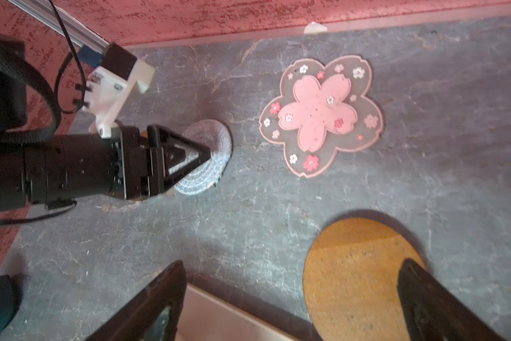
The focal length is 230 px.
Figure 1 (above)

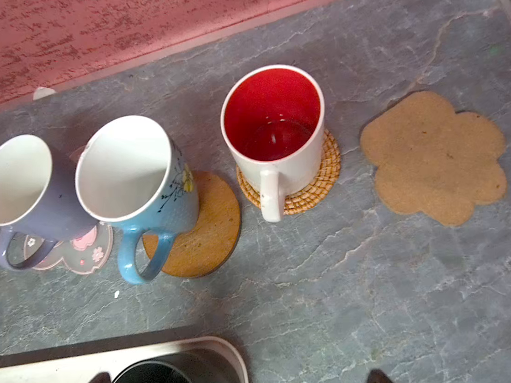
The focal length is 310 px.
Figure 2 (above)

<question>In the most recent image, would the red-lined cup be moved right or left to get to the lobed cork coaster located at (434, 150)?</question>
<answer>right</answer>
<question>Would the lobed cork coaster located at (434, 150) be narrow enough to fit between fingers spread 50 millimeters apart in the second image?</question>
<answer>nope</answer>
